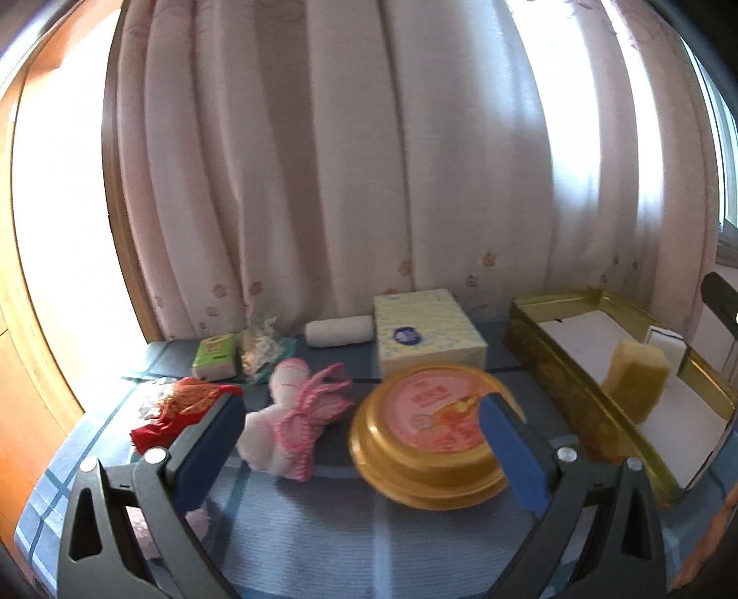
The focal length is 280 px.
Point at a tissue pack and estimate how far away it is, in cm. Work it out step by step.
Location: (426, 336)
Edges: (375, 336), (476, 328)
Size in the image = √((476 - 375)² + (336 - 328)²) = 101 px
Physical size ≈ 9.4 cm
Depth = focal length · physical size / size in the image = 280 · 9.4 / 101 = 26.1 cm
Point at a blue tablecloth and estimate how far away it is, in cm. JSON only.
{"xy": [322, 529], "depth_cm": 14.1}
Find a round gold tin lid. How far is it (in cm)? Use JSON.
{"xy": [428, 433], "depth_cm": 15.0}
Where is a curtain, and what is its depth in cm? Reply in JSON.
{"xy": [369, 161], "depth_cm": 26.4}
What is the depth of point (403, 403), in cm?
17.6
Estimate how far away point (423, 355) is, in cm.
22.4
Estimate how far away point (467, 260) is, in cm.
32.6
